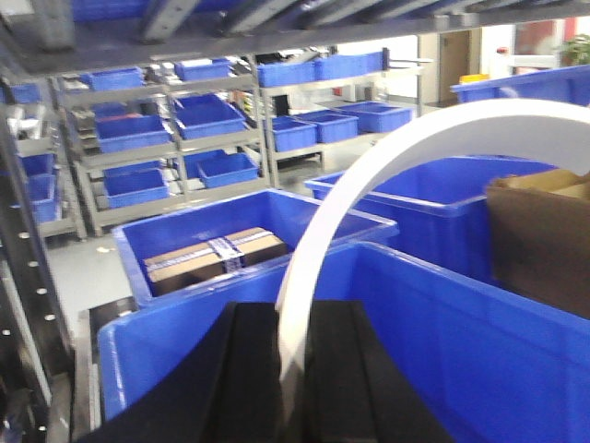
Operator: camera to pixel (386,322) distance pls
Robot: 54.6 centimetres from the camera.
Operator: Locate any box and estimate the distance from the camera (cm).
Robot: (217,257), 87.7 centimetres
